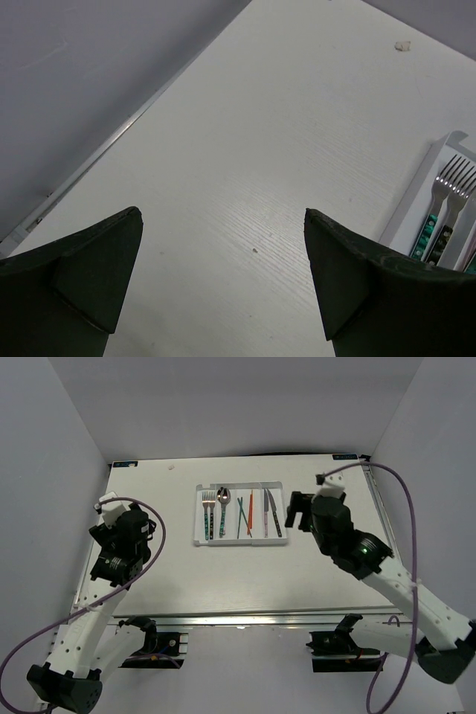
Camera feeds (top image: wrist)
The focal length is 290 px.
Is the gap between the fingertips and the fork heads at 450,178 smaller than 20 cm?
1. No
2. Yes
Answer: 1.
